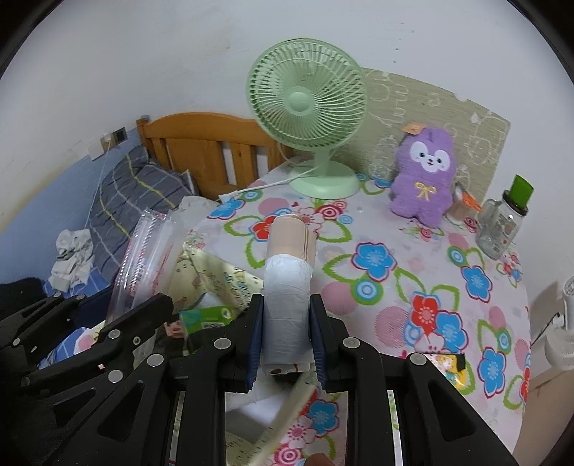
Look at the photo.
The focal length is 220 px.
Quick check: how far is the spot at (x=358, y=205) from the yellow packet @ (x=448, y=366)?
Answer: 34.9 centimeters.
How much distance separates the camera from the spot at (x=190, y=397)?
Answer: 5.0 centimeters.
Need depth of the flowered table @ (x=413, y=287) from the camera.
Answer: 29.7 centimeters.
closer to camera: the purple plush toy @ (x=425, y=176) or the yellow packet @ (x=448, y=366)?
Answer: The yellow packet.
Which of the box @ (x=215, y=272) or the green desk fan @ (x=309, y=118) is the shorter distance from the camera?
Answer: The box.
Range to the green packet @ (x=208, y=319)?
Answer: 19.0 centimeters.
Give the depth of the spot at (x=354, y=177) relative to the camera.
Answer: 48.9 centimeters.
